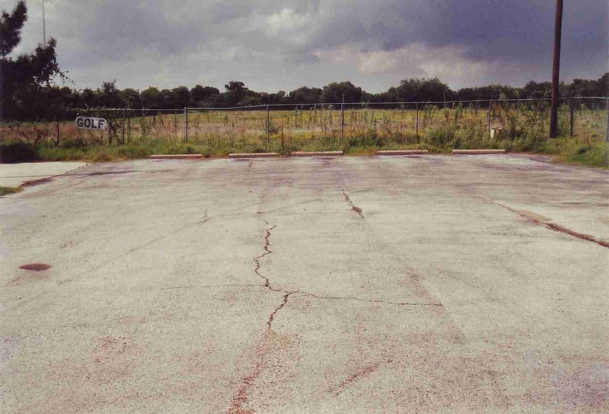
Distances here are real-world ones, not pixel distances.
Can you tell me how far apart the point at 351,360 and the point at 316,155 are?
18.6 meters

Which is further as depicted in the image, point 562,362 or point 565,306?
point 565,306

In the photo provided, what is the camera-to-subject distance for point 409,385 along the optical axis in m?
4.05

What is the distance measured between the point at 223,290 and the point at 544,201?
7994mm

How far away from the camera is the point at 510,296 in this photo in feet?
19.4

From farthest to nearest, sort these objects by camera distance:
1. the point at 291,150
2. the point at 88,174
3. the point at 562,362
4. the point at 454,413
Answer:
the point at 291,150 → the point at 88,174 → the point at 562,362 → the point at 454,413

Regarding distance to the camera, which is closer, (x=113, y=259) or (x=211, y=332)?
(x=211, y=332)

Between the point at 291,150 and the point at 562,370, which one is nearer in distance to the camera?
the point at 562,370

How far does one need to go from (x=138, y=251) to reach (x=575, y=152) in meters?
17.4

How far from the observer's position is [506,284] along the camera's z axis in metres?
6.35

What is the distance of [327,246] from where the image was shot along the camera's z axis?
8.13 metres

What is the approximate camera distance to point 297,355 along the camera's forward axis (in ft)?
15.0

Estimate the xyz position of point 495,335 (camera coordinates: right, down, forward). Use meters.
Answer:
(1.72, 1.15, 4.95)

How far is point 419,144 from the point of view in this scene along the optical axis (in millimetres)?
24203

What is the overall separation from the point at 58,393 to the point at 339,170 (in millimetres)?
13749

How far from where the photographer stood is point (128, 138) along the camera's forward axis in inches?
1037

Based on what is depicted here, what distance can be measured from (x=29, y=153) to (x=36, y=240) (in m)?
16.6

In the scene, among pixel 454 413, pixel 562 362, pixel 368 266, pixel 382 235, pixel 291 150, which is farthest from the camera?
pixel 291 150

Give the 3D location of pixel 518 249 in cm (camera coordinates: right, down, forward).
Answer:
(305, 61, 783)

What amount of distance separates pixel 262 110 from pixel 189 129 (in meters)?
5.59

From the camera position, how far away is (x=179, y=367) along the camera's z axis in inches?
173

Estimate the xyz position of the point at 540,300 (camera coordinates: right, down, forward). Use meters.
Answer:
(2.48, 0.98, 5.79)

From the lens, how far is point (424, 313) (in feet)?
17.9
